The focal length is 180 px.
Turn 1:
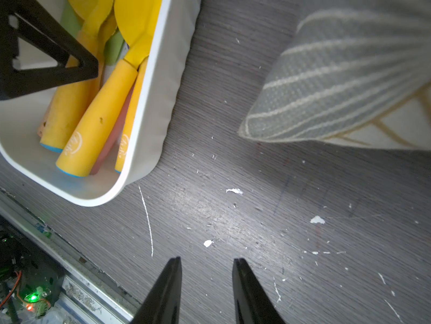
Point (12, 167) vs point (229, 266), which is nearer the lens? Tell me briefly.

Looks like point (229, 266).

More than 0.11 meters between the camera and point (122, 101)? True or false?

true

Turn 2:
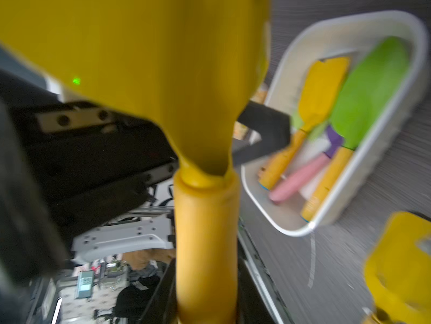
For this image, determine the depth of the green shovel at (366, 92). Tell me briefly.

0.207 meters from the camera.

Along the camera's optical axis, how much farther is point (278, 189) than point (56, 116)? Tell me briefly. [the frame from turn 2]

Something like 0.203 meters.

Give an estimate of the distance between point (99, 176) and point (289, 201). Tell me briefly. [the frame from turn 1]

Roughly 0.184 meters in a straight line.

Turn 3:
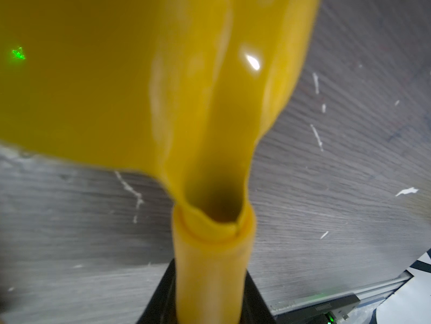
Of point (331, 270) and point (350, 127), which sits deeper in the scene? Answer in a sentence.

Point (331, 270) is the more distant one.

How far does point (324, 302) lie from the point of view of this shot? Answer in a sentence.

It's about 0.249 meters away.

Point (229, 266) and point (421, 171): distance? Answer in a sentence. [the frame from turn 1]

I'd say 0.174 meters.

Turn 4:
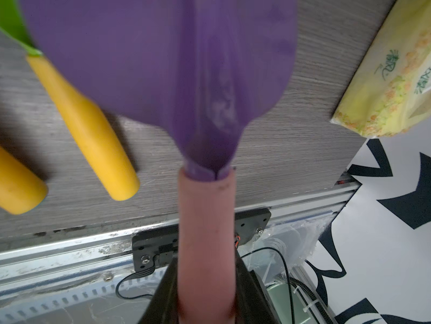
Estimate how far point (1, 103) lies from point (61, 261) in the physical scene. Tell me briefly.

Somewhere around 0.162 meters.

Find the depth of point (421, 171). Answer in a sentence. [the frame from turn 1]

The depth is 0.137 meters.

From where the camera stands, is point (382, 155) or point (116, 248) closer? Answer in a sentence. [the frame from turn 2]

Point (382, 155) is the nearer one.

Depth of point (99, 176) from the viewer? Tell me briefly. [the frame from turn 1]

0.179 meters.

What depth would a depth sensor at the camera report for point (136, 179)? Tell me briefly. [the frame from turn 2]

0.112 meters or so.

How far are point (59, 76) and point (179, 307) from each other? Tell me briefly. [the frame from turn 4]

Best guess: 0.117 meters.

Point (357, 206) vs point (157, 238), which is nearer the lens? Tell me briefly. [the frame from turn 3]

Going with point (157, 238).

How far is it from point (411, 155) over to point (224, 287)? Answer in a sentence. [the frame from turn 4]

I'd say 0.379 meters.

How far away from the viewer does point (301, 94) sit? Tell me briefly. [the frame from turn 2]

About 0.307 meters from the camera.

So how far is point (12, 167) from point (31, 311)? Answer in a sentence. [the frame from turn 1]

I get 0.194 meters.

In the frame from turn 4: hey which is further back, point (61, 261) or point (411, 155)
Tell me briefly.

Point (411, 155), by depth.

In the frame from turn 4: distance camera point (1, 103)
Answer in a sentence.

It's 0.105 meters away.

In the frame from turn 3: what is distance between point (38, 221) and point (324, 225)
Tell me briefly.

Roughly 0.162 meters.

